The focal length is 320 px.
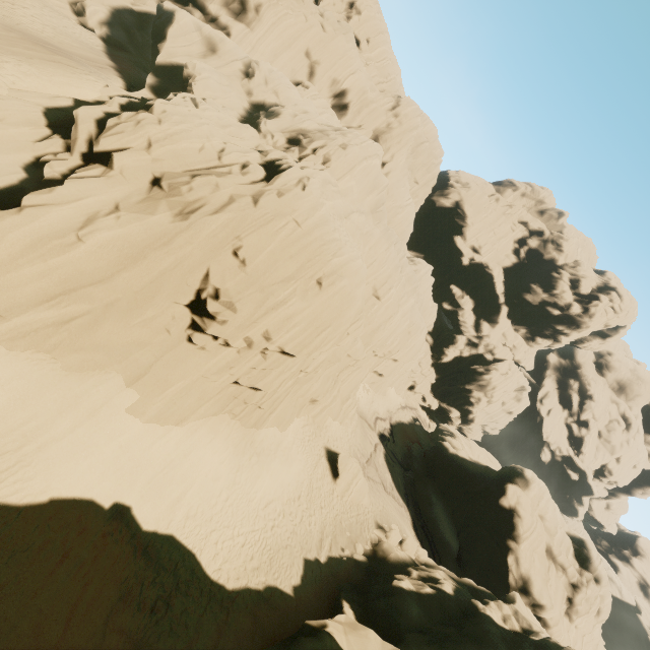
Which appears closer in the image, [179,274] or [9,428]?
[9,428]

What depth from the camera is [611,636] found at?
49250 millimetres

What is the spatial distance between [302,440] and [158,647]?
13954mm

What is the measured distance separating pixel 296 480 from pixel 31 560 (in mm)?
14202

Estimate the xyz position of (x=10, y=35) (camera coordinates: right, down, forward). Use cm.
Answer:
(-1640, -1513, 1695)

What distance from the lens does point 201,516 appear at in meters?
14.2

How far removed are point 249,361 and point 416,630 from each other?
50.7 feet

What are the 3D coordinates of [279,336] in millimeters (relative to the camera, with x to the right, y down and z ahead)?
(-1986, 513, 14281)

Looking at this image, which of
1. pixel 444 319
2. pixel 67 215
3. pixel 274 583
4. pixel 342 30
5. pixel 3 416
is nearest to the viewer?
pixel 3 416

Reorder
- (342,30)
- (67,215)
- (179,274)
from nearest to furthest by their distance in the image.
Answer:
(67,215), (179,274), (342,30)

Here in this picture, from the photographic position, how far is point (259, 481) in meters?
18.1

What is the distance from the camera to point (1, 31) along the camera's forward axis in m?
16.7

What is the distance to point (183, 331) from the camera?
534 inches

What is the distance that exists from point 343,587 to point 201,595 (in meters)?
8.06

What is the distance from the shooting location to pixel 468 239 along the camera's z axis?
55938 mm

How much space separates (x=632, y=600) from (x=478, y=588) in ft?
185

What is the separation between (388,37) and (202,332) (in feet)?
172

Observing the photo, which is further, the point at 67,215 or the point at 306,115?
the point at 306,115

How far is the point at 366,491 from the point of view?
25.8 metres

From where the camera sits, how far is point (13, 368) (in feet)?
31.6

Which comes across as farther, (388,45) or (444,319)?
(444,319)

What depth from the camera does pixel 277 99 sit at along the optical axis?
2492 centimetres

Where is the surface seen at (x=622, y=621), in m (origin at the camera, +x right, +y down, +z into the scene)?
(45.16, 45.01, 49.41)
